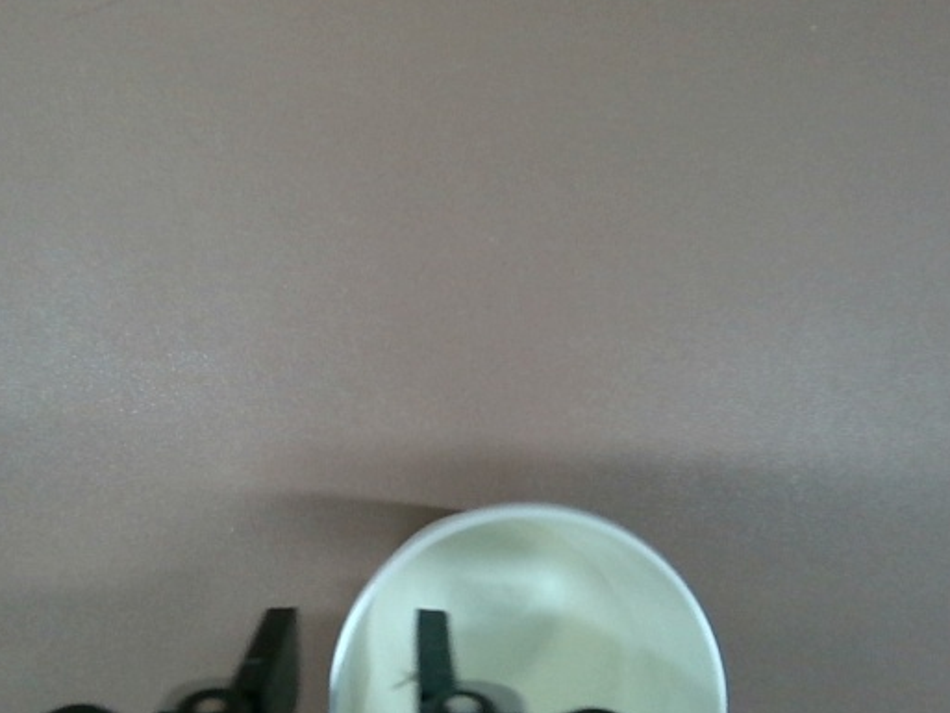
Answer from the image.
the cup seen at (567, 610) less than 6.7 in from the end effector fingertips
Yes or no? Yes.
